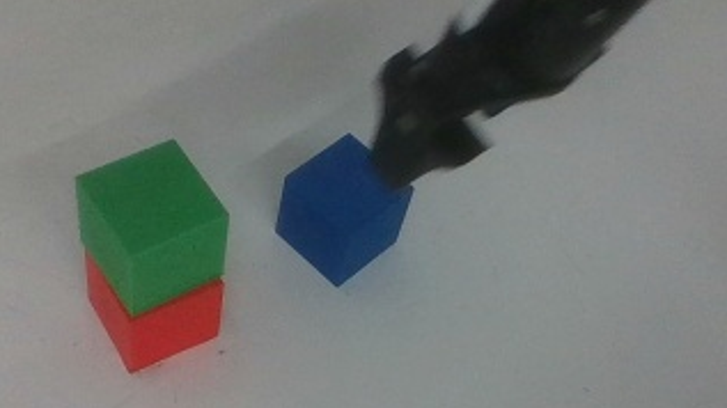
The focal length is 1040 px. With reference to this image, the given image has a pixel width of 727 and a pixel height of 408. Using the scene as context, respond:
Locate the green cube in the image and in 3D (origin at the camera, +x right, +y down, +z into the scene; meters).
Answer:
(154, 216), at (-0.090, 0.006, 0.449)

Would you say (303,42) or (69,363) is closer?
(69,363)

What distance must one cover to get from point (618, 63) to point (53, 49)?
1.186 feet

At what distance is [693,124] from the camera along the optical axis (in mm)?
678

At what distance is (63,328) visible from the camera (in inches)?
20.70

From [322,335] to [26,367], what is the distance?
0.489ft

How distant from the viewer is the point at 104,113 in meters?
0.61

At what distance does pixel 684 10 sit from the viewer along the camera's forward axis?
743 mm

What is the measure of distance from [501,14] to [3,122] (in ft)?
1.07

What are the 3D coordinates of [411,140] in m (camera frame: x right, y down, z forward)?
(0.020, -0.027, 0.443)

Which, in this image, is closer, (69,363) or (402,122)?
(402,122)

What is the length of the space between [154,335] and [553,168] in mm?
272

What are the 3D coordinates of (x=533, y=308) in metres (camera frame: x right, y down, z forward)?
(0.095, 0.058, 0.574)

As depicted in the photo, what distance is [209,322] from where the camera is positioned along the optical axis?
1.704 ft

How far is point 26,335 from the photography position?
520 mm

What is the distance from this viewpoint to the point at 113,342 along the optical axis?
52.4 cm

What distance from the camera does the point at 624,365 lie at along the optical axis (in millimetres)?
560

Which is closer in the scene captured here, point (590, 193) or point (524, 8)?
point (524, 8)
